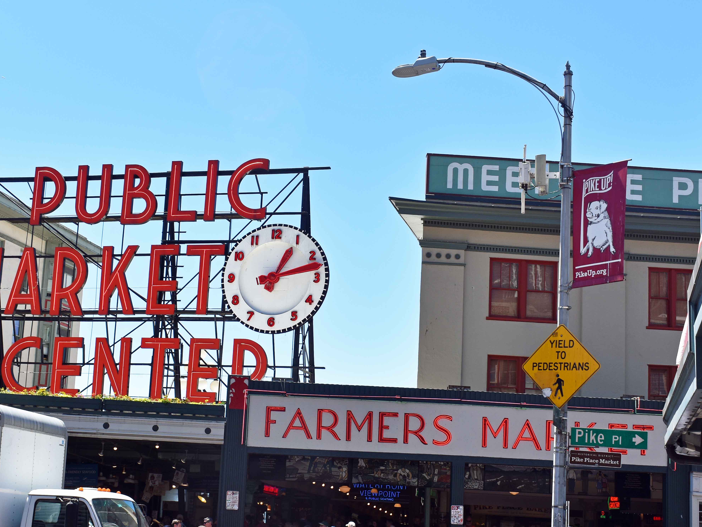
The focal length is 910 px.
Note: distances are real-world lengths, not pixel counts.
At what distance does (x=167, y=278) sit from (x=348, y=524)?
1260 centimetres

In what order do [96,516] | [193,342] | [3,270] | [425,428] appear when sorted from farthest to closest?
[3,270]
[193,342]
[425,428]
[96,516]

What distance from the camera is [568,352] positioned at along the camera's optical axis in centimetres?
1356

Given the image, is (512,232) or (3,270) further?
(3,270)

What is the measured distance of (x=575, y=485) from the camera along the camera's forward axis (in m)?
25.2

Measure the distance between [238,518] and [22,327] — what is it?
79.9 ft

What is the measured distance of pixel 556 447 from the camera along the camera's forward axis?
44.5 feet

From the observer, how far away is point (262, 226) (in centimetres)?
3173

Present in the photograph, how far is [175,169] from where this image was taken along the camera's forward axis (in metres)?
32.8

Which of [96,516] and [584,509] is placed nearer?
[96,516]

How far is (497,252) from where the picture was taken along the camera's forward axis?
94.1 ft

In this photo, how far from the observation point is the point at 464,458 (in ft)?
80.5

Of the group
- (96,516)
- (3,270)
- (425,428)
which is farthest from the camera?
(3,270)

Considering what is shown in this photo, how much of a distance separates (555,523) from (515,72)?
280 inches

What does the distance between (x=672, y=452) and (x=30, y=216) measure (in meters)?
26.9

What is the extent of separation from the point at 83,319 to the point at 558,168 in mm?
16973

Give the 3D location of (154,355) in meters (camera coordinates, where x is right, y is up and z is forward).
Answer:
(-6.37, -3.00, 29.75)

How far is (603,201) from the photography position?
13817 mm

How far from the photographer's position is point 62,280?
32.4 metres

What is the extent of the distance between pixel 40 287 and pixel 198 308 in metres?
21.2

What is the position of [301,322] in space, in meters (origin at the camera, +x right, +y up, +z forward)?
(-1.64, -1.95, 30.37)

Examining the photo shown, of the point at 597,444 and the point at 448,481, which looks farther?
the point at 448,481

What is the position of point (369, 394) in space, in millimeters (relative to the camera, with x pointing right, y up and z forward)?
(494, -3566, 24841)
